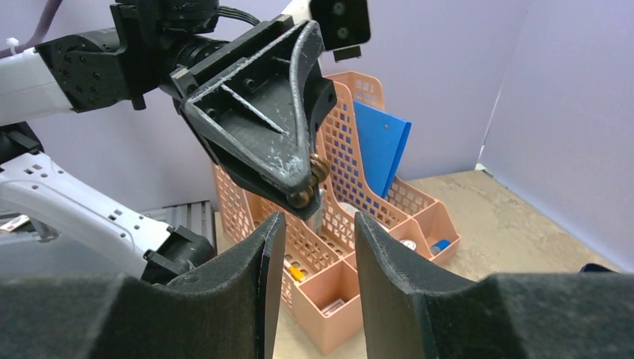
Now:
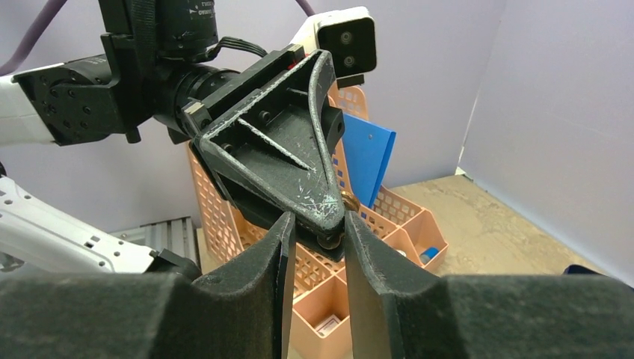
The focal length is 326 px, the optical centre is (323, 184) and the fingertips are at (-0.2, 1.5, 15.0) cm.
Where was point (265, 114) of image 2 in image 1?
[250, 82]
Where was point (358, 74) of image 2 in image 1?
[352, 46]
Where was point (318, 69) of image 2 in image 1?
[303, 39]
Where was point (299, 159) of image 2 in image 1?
[274, 123]
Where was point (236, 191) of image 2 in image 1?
[221, 155]
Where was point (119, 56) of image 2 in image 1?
[126, 25]
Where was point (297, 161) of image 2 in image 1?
[273, 125]
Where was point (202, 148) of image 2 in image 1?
[187, 111]
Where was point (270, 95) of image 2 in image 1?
[254, 63]
